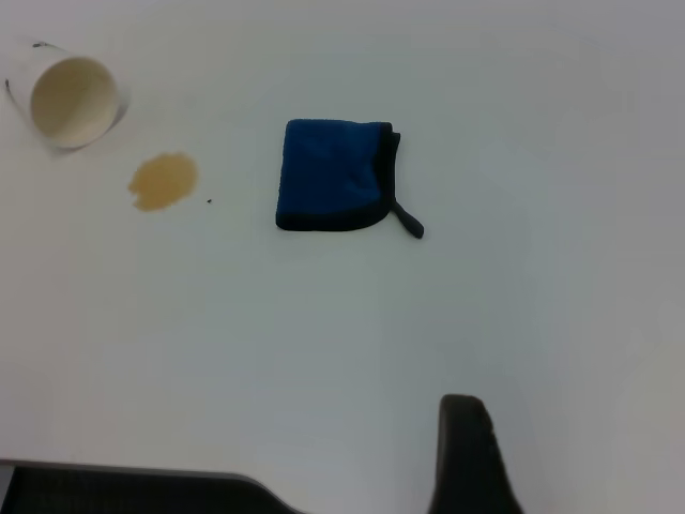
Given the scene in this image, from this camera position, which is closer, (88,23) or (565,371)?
(565,371)

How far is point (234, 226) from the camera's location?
0.579 meters

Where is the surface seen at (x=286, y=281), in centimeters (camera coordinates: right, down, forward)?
(-4.2, 1.6, 54.8)

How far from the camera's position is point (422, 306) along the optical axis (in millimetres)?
529

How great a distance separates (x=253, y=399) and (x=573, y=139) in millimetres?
379

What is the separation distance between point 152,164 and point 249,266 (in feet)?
0.502

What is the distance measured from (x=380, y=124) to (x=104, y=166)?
0.870ft

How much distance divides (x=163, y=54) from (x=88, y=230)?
0.230 meters

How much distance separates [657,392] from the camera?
48.5cm

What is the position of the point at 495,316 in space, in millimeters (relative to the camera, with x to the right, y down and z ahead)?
(127, 43, 523)

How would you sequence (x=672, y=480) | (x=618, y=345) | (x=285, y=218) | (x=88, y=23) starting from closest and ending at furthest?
1. (x=672, y=480)
2. (x=618, y=345)
3. (x=285, y=218)
4. (x=88, y=23)

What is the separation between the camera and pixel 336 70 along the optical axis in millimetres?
678

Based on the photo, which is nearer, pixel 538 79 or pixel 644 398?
pixel 644 398

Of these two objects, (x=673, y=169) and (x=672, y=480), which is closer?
(x=672, y=480)

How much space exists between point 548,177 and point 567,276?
0.343 feet

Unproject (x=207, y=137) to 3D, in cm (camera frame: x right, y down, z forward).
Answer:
(-12.6, -12.2, 63.6)

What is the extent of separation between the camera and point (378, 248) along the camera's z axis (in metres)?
0.561

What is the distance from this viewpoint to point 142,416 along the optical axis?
1.614ft

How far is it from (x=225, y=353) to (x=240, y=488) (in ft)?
0.343

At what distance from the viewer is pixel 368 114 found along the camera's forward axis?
0.643 meters

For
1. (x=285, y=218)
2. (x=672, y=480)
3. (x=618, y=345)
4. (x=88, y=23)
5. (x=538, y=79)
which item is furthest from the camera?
(x=88, y=23)

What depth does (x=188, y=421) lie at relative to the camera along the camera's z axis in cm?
48.8

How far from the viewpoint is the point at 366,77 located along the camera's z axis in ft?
2.199
